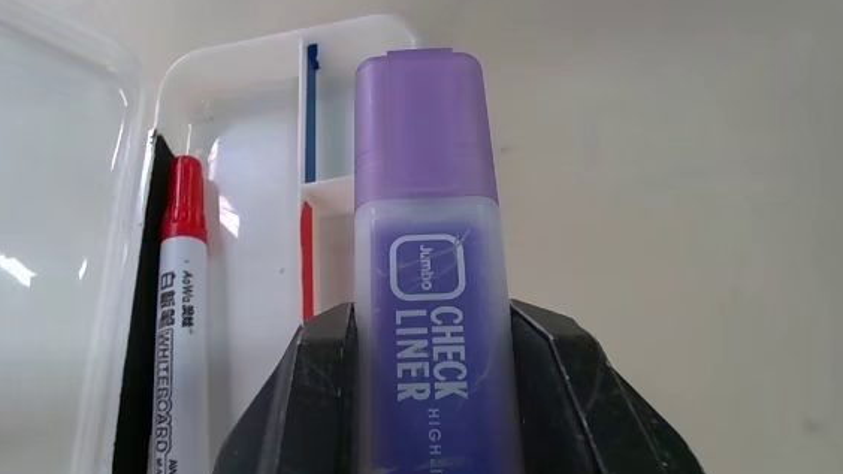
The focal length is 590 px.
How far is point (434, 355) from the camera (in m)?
0.082
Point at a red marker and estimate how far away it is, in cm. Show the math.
Position in the image: (180, 399)
Edge pixels: (154, 385), (207, 385)
Apparent span = 207 - 154 = 53 px
Actual span ≈ 1.3 cm
Depth = focal length · actual span / apparent span = 590 · 1.3 / 53 = 14.5 cm
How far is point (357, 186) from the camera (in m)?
0.100
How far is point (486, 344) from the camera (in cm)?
8.3
